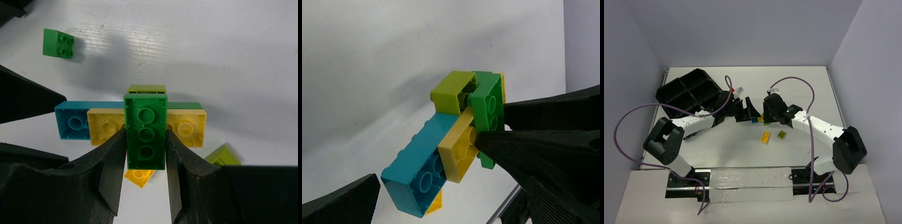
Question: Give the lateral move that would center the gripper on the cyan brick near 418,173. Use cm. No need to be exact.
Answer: 2 cm to the left.

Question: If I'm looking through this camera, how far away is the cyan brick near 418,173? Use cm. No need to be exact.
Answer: Approx. 15 cm.

